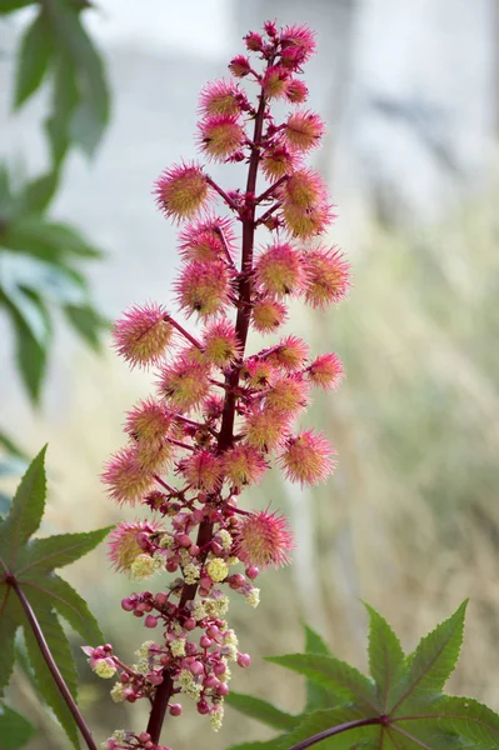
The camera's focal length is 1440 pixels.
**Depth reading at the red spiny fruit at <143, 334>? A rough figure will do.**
0.53 metres.

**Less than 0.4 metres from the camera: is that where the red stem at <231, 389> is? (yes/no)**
No.

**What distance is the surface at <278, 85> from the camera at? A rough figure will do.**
0.53 metres.

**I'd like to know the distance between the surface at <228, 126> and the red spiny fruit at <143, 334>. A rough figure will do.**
0.08 metres.

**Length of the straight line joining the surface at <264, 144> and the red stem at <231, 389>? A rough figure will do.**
0.09 metres.

